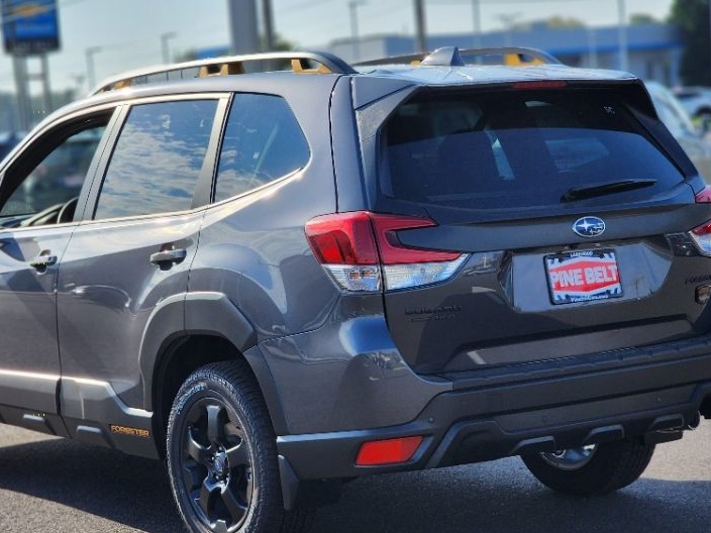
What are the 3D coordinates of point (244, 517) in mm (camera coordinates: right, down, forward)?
(-394, 893, 5003)

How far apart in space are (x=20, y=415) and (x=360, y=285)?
7.66 ft

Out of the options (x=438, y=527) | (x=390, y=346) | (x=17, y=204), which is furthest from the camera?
(x=17, y=204)

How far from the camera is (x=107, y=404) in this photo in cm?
558

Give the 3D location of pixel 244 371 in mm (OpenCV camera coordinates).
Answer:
(-390, 372, 4962)

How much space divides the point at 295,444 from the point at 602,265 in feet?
3.97

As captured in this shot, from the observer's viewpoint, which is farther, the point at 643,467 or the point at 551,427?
the point at 643,467

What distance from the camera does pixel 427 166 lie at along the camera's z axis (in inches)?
187

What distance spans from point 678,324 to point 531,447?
2.53ft

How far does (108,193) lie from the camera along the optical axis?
5.79 metres

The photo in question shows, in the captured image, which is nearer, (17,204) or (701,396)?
(701,396)

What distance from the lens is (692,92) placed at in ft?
254

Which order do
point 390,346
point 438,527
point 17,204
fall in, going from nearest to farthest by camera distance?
point 390,346 → point 438,527 → point 17,204

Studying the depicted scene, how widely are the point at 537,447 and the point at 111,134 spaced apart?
2309mm

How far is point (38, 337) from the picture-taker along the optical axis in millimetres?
5994

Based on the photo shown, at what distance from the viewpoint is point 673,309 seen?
5.01 meters

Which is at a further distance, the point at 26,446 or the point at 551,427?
the point at 26,446

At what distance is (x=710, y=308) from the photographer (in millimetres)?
5166

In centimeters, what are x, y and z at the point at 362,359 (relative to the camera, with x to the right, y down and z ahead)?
(2, 30, 450)

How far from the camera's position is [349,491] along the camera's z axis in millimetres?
6275

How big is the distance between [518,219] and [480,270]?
23cm

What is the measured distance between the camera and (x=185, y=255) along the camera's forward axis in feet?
16.9

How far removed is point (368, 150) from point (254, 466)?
3.80ft
